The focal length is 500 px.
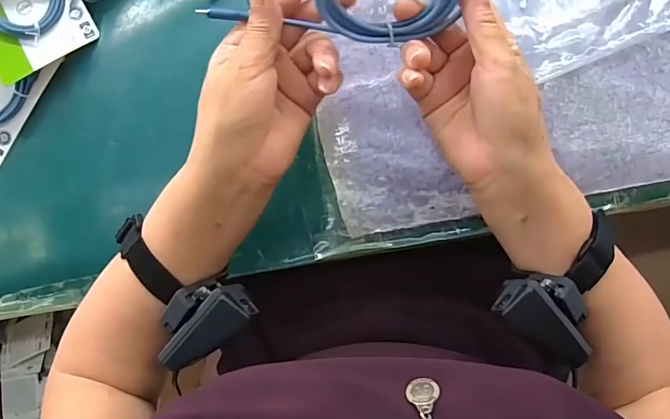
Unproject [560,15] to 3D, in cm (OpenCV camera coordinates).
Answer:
(17.5, -15.3, 33.9)

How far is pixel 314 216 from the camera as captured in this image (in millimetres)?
373

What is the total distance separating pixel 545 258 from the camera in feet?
0.958

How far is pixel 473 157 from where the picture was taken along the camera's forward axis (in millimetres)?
289

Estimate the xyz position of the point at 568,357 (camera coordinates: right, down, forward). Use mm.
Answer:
(150, 89, 281)

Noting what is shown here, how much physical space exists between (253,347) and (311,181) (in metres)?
0.142

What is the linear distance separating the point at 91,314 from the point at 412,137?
0.264m

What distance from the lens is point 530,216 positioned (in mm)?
282

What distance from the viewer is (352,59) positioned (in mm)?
371

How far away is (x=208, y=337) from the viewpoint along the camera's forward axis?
29.8 cm

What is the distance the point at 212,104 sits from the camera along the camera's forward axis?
0.904 feet

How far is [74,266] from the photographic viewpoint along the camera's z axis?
406 millimetres

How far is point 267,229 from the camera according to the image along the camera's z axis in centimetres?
38.1

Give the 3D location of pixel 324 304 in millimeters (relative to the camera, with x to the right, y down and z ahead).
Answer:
(-8, 77, 401)
